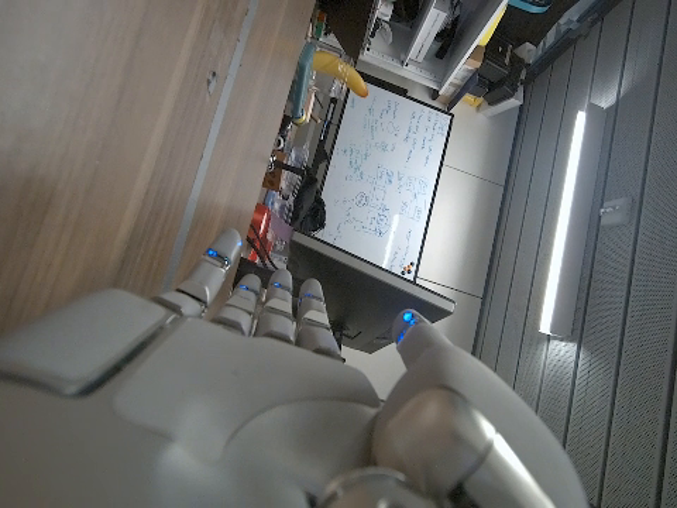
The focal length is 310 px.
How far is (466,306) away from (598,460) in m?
1.188

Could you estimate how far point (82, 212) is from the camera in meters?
0.143

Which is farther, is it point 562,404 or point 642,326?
point 562,404

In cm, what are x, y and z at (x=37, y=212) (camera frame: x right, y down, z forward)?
(-11.5, -1.5, 12.0)

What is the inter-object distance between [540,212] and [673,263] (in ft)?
2.838

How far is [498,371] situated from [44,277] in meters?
2.404

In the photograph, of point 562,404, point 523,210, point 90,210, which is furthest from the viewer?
point 523,210

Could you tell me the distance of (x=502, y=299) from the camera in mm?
2237

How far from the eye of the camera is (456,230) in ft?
8.133

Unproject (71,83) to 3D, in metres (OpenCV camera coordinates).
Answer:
(-0.102, -0.060, 0.121)

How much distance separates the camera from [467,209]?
2512 millimetres

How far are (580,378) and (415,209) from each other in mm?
1265

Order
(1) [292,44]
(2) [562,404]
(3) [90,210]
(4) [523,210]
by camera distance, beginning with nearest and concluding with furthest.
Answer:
(3) [90,210] → (1) [292,44] → (2) [562,404] → (4) [523,210]

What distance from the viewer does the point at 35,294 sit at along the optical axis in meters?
0.129

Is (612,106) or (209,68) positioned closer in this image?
(209,68)

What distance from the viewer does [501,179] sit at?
2577mm

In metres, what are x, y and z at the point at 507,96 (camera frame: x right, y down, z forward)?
(1.241, -1.065, 2.323)

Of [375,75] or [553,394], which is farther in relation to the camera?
[375,75]

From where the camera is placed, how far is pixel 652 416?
120.3 centimetres

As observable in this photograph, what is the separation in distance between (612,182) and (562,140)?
560mm

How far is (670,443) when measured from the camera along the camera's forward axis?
1.128m

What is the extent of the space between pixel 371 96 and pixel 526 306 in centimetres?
166.7

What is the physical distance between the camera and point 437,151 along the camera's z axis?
2262 millimetres
